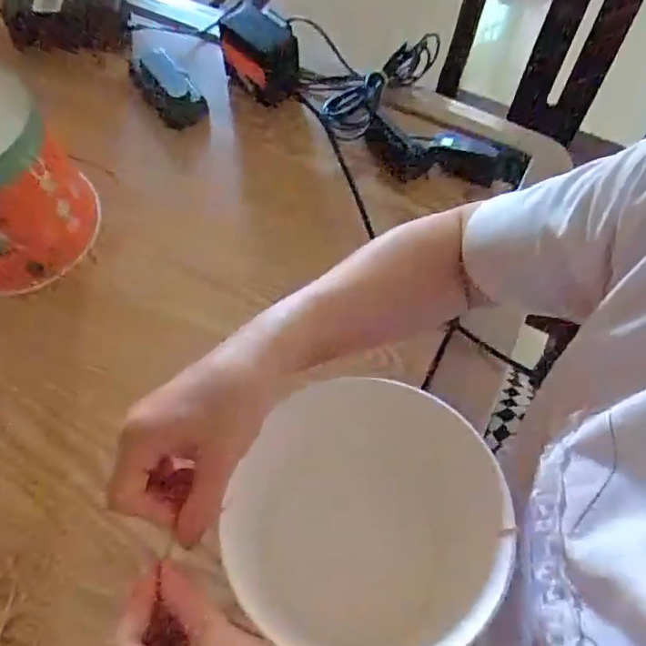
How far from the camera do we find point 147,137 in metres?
0.642

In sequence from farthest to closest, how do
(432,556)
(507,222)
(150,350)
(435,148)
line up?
(435,148), (150,350), (432,556), (507,222)

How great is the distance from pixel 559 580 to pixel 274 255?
1.298 feet

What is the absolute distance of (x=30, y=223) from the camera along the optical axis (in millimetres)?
522

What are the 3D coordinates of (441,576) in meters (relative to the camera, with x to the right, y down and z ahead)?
(0.090, 0.193, 0.470)

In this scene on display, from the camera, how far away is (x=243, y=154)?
2.124 feet

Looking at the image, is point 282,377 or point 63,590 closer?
point 282,377

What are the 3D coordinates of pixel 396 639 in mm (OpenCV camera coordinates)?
(53, 230, 449)

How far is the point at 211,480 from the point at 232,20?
51.2 centimetres

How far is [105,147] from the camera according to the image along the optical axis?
0.625 metres

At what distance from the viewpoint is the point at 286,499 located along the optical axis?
0.482 meters

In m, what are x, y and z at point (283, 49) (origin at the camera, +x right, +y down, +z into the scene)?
(-0.042, -0.294, 0.662)

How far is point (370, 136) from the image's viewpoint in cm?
63.7

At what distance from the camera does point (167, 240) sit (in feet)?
1.969

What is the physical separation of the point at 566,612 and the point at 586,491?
2.50 inches

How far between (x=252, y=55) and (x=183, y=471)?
484 mm

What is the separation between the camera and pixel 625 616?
0.930 feet

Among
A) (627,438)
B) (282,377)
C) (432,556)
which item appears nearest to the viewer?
(627,438)

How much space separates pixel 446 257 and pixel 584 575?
0.226 meters

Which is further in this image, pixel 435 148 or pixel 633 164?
pixel 435 148

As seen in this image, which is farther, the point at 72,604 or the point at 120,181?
the point at 120,181

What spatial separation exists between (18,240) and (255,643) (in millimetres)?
388

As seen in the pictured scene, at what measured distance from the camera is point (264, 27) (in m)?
0.649
